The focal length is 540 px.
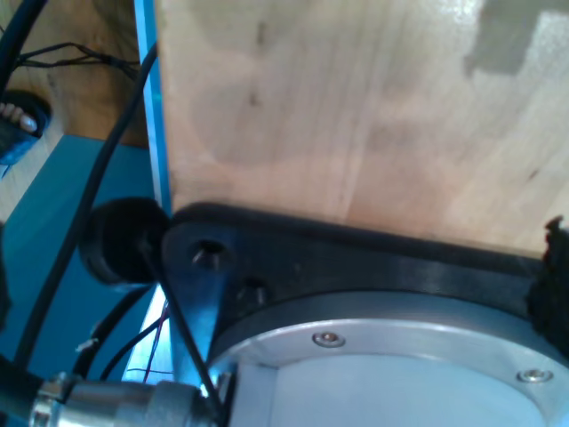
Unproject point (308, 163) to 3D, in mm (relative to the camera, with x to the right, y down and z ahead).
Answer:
(6, -12, 121)

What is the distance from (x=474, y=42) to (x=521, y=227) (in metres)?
0.049

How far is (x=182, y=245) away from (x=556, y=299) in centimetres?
9.1

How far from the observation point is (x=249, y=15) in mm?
98

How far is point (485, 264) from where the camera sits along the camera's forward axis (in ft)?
0.431

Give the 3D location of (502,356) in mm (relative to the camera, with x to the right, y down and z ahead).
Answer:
(55, 35, 137)

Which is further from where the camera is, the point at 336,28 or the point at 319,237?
the point at 319,237

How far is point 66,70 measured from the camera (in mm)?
1311

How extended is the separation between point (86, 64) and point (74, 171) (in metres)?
0.275

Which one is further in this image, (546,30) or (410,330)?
(410,330)

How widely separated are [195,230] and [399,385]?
0.063m

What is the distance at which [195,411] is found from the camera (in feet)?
0.477

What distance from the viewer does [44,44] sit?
126.4cm

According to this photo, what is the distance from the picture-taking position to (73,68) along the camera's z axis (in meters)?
1.303

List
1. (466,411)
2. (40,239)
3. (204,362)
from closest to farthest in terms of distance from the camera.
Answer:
(466,411), (204,362), (40,239)

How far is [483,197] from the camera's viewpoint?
12.1 centimetres

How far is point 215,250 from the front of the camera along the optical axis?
143mm

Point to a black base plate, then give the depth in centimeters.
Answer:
(373, 268), 13.5 centimeters
